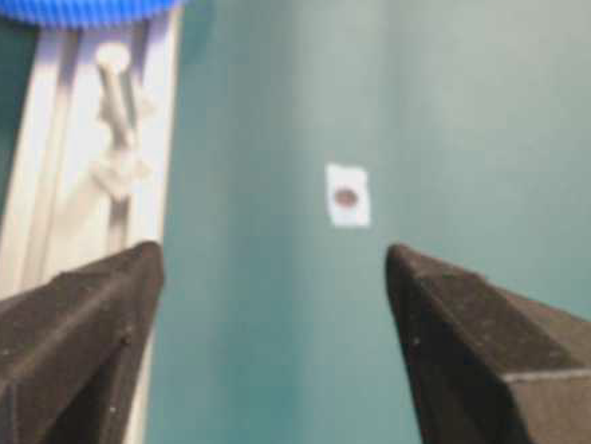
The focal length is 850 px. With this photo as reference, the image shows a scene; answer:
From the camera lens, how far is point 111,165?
1.144 ft

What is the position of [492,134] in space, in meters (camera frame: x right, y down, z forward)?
(0.097, -0.043, 0.418)

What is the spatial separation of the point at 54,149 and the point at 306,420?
0.515 ft

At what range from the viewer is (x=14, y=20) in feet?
1.422

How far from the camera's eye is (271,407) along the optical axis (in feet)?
1.109

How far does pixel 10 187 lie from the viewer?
38.1 cm

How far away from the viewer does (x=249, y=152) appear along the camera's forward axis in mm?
401

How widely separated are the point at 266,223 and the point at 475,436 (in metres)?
0.261

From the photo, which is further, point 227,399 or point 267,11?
point 267,11

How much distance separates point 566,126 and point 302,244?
151 millimetres

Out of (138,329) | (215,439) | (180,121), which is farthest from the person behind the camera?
(180,121)

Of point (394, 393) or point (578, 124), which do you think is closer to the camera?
point (394, 393)

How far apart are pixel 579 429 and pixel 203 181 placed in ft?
1.028

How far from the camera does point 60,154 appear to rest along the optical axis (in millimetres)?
364

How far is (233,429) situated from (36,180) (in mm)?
130

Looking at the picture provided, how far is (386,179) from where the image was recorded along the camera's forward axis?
39.9 cm

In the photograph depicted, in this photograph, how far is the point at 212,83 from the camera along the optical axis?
1.382 ft

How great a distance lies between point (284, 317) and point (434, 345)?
0.768ft

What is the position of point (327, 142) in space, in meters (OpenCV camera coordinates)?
(0.015, -0.038, 0.408)

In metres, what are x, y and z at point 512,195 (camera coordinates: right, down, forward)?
(0.102, -0.013, 0.400)

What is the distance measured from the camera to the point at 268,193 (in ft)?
1.279

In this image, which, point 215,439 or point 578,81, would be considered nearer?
point 215,439

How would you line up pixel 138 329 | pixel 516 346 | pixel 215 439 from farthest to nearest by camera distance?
pixel 215 439 > pixel 138 329 > pixel 516 346
